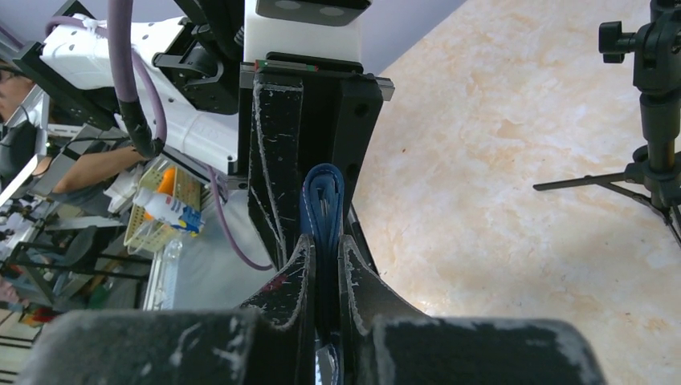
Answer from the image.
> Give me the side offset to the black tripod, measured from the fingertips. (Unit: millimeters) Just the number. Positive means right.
+242
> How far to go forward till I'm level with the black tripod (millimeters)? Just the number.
100
